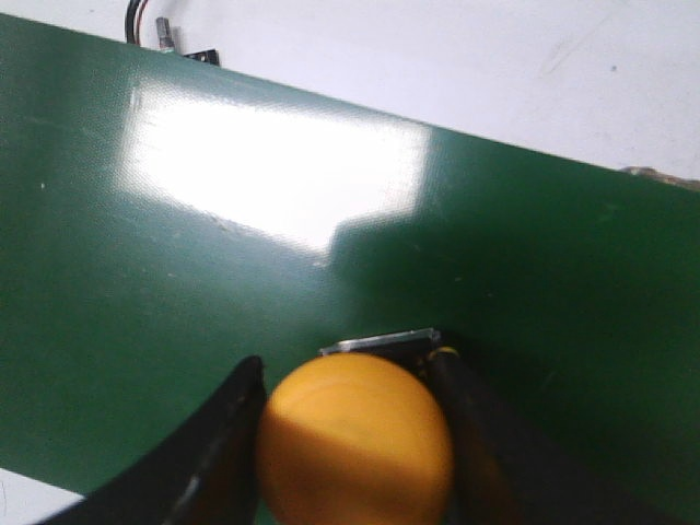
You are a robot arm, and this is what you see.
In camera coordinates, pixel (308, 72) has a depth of 25 cm.
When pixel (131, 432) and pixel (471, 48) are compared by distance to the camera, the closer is pixel (131, 432).
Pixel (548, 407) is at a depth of 17 cm.
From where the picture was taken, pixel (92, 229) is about 18 cm away.
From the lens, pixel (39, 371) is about 18 cm away.
